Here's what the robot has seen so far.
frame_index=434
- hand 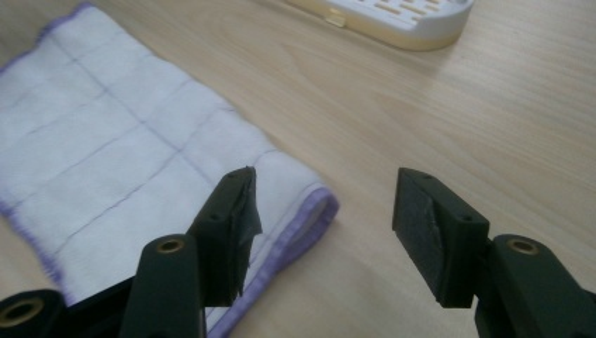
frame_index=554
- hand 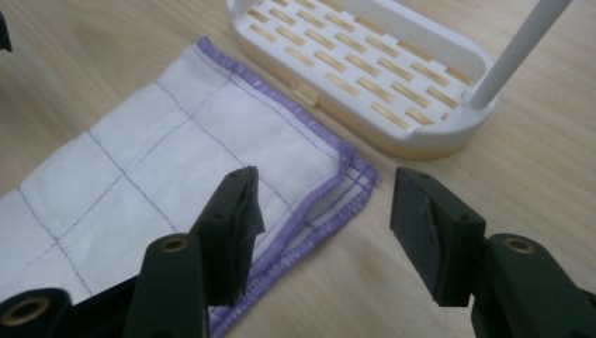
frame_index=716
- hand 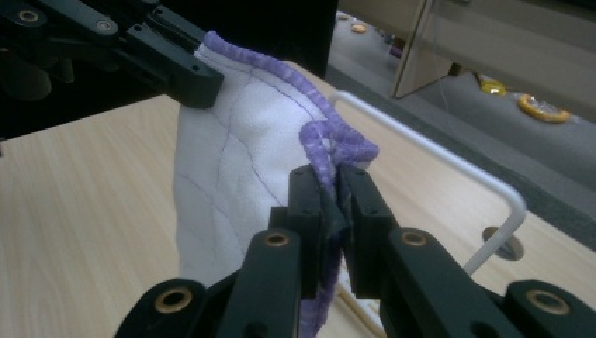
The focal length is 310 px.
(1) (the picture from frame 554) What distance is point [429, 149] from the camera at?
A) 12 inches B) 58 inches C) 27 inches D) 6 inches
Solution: D
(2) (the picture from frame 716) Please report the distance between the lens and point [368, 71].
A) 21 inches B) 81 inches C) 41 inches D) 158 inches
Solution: B
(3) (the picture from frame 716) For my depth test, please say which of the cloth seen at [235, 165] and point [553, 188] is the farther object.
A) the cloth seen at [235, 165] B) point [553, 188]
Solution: B
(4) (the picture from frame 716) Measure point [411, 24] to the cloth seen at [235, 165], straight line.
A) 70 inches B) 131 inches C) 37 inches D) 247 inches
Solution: A
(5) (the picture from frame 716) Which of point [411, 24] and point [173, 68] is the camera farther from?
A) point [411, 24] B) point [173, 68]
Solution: A
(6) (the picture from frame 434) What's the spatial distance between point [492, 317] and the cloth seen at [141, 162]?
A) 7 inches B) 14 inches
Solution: A
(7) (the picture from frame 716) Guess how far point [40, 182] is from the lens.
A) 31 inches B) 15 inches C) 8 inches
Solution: B
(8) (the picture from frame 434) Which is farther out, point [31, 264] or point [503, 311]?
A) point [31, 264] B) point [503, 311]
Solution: A
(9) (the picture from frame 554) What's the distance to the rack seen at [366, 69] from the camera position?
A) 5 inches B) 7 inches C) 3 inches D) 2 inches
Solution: B
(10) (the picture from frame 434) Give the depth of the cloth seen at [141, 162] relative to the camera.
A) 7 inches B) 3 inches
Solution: A
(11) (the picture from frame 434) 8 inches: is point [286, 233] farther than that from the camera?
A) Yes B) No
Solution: B
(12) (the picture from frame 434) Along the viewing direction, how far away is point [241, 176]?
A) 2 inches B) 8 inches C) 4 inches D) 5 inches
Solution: C
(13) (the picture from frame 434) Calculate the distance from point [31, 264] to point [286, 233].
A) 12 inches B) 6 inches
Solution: B
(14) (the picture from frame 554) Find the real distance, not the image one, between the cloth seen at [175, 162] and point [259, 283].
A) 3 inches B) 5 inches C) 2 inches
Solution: A
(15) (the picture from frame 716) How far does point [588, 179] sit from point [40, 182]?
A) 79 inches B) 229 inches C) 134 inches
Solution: A
